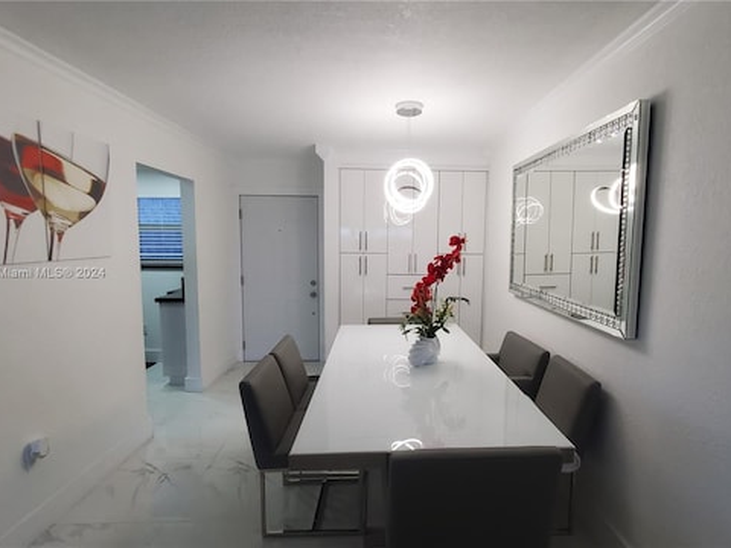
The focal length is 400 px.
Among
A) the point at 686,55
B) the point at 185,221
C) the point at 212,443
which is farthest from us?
the point at 185,221

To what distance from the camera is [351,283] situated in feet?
13.6

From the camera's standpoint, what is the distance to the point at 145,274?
5065 millimetres

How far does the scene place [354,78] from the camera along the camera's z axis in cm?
222

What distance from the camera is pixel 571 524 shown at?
192 centimetres

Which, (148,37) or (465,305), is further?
(465,305)

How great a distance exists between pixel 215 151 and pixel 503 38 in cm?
326

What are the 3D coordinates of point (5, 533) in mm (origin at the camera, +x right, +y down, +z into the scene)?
(-1599, 1161, 1932)

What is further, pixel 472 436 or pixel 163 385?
pixel 163 385

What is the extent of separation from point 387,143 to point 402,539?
3258mm

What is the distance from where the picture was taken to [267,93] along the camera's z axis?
251 cm

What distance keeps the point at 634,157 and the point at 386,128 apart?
204cm

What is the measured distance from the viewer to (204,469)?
103 inches

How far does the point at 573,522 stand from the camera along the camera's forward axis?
1.98 m

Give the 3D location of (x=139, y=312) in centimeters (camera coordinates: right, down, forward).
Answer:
(-159, 28, 299)

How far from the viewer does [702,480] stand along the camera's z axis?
1.29 meters

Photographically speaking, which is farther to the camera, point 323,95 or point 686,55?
point 323,95

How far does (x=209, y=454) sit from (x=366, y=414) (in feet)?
5.49

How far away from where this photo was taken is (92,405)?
98.3 inches

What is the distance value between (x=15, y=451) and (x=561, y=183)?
3092mm

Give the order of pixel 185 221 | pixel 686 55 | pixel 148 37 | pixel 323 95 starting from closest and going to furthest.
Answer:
pixel 686 55 → pixel 148 37 → pixel 323 95 → pixel 185 221

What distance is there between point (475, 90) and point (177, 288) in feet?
13.9

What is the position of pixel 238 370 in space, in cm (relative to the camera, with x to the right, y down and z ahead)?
(-140, 108, 460)
